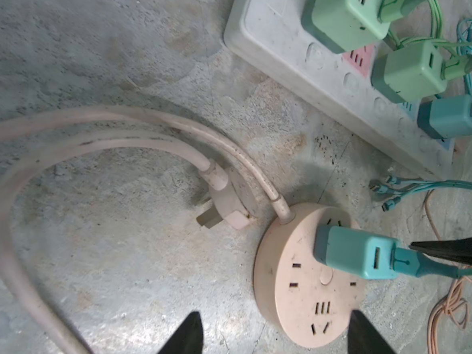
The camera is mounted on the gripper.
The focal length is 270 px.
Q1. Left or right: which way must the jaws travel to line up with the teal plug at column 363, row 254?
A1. right

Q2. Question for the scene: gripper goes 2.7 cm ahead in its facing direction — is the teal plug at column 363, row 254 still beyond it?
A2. yes

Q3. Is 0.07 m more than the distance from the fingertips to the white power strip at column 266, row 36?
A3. no

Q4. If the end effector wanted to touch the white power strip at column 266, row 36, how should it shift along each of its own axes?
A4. 0.3 cm to the left; 8.1 cm up; 13.1 cm forward

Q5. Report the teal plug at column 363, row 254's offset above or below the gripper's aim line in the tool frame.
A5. 3.1 cm down

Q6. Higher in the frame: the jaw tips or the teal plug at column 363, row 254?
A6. the teal plug at column 363, row 254

